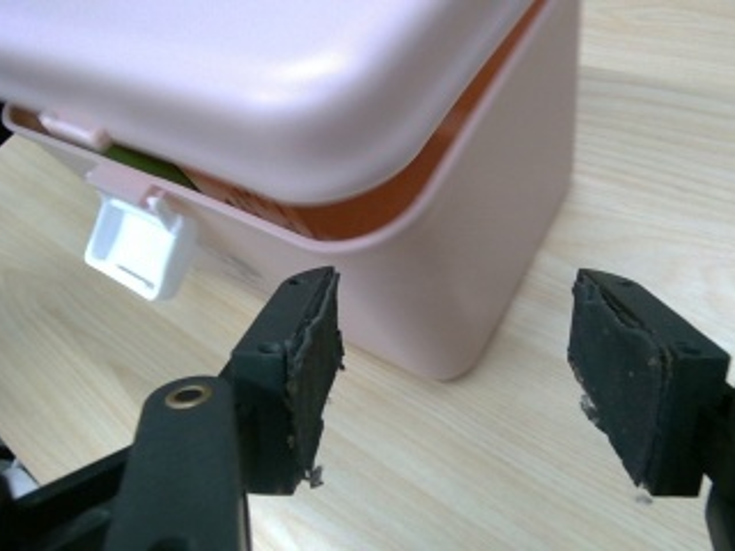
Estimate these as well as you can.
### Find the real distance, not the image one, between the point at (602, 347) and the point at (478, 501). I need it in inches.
Looks like 5.6 inches.

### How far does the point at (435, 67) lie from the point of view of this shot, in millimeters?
110 millimeters from the camera.

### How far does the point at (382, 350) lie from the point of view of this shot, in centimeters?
Around 22.3 centimeters.

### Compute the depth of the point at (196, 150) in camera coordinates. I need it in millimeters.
132 millimeters from the camera.

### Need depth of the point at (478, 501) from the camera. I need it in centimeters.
It's 20.4 centimeters away.

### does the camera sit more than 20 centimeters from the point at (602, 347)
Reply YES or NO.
NO.

